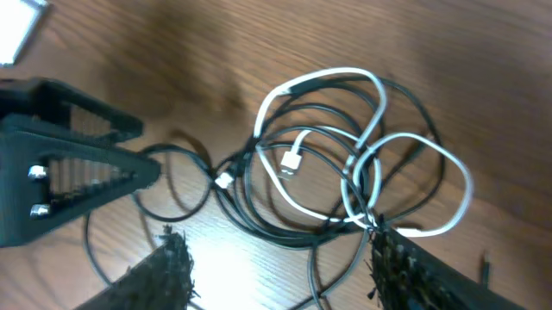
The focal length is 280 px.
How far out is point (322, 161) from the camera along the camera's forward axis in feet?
0.921

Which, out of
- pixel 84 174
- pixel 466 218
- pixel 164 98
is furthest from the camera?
pixel 164 98

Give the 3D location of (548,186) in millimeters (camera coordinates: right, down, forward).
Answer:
(255, 30, 257)

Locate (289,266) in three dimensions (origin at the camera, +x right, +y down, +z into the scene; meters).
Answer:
(0.016, 0.109, 0.270)

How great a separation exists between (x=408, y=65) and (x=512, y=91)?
10.2cm

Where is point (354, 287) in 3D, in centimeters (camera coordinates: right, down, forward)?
(7.7, 12.6, 26.2)

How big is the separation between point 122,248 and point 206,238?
0.091 meters

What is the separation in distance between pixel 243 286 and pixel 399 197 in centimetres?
17.4

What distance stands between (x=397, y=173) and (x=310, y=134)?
3.62 inches

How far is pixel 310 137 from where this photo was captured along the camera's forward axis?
0.285 metres

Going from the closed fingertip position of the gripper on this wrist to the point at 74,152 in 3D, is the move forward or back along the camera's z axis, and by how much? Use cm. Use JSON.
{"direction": "forward", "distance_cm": 4.9}

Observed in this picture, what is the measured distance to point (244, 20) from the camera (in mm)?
309

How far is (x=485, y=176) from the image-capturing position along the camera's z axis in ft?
0.864

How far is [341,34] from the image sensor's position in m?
0.296

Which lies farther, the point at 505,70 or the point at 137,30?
the point at 137,30

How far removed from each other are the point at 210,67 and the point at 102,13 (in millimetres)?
154

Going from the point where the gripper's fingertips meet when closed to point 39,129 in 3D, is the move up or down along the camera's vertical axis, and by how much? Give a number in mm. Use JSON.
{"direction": "up", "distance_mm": 47}

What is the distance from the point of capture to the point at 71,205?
0.154 meters

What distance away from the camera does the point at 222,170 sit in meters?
0.289

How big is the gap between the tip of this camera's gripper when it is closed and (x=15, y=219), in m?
0.130

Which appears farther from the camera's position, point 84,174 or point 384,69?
point 384,69

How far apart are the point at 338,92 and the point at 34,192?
0.830 feet

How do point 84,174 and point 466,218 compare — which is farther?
point 466,218

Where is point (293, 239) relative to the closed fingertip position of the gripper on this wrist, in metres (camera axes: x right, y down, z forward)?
(0.020, 0.049, 0.176)

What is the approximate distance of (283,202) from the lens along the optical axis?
0.915 ft

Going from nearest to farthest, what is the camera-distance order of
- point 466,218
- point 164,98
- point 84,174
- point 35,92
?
point 84,174
point 35,92
point 466,218
point 164,98

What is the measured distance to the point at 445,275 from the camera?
0.206 feet
